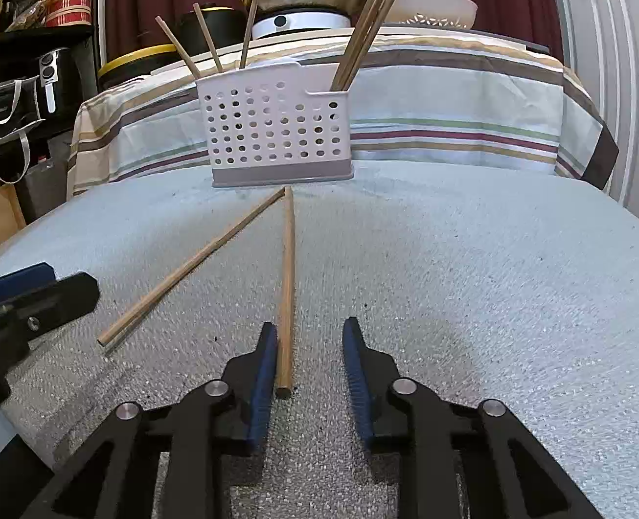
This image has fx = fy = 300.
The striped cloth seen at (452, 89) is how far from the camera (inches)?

about 16.4 inches

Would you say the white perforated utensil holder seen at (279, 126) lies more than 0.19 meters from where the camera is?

yep

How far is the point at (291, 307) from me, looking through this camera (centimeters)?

about 15.1 centimeters

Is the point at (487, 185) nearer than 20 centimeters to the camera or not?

nope

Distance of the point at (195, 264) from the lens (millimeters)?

about 196 millimeters

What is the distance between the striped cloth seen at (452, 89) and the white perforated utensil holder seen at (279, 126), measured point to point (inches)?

about 12.7 inches

